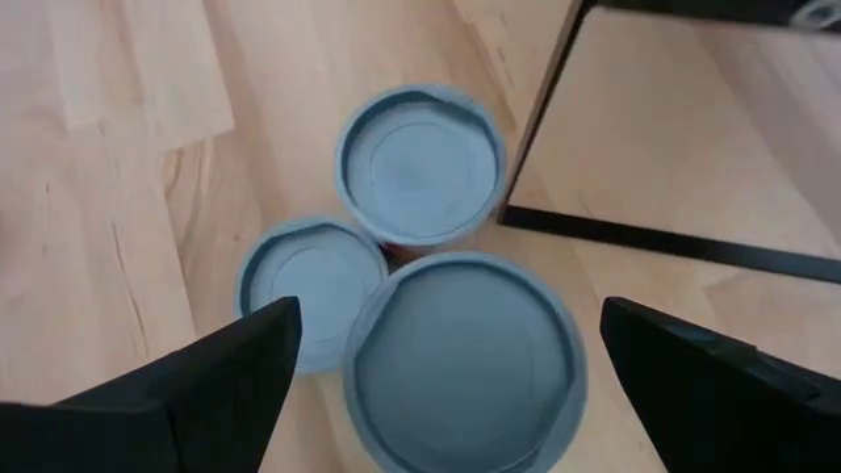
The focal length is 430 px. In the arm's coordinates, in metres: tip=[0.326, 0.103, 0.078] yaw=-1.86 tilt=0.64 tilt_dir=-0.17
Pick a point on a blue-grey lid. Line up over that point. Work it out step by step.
Blue-grey lid: pixel (465, 365)
Spot straight below the gripper: (458, 318)
Error right in the picture ≈ 0.001 m
Error up in the picture ≈ -0.013 m
Picture right, in the arm's axes = (cos(yaw), sin(yaw)) = (cos(-1.86), sin(-1.86)) = (-0.285, -0.958)
Picture up, in the arm's axes = (-sin(yaw), cos(yaw)) = (0.958, -0.285)
Move = error right × picture right + error up × picture up = 0.001 × (-0.285, -0.958) + (-0.013) × (0.958, -0.285) = (-0.013, 0.003) m
Goal = tip + move = (0.326, 0.103) + (-0.013, 0.003) = (0.313, 0.106) m
Distance to move = √((-0.013)² + 0.003²) = 0.013 m
Lined up already (within 0.02 m)? 0.013 < 0.02, so yes
